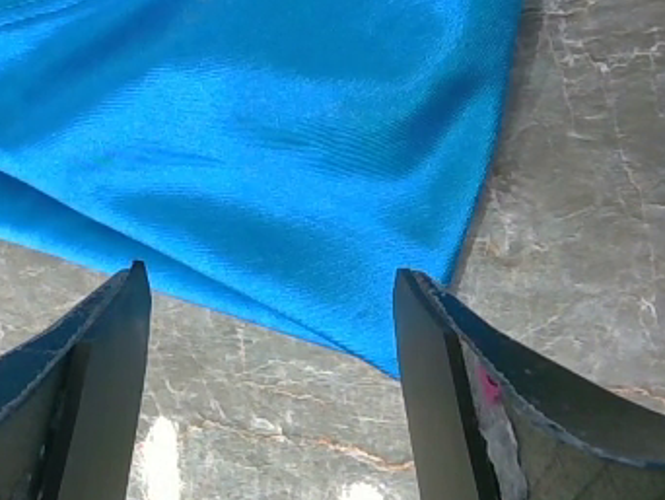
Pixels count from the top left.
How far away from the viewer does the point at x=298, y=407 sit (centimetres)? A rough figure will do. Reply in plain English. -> Along the camera's viewing axis, the point at x=298, y=407 is 24 centimetres out.
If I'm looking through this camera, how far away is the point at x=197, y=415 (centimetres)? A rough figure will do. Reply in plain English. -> The camera sees the point at x=197, y=415 at a depth of 26 centimetres.
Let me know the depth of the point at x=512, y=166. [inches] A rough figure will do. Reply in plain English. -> From the lens, the point at x=512, y=166 is about 7 inches away.
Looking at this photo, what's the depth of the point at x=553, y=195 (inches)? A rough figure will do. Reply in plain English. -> The point at x=553, y=195 appears at a camera distance of 7 inches.
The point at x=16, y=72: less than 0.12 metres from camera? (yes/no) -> no
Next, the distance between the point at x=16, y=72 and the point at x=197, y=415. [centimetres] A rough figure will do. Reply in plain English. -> The distance separating the point at x=16, y=72 and the point at x=197, y=415 is roughly 13 centimetres.
